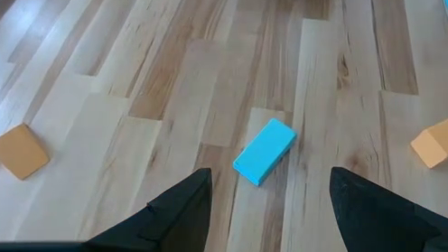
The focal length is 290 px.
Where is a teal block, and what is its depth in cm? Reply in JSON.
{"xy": [256, 162], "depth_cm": 26.1}
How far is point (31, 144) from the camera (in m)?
0.268
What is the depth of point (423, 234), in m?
0.060
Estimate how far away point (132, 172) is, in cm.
27.0
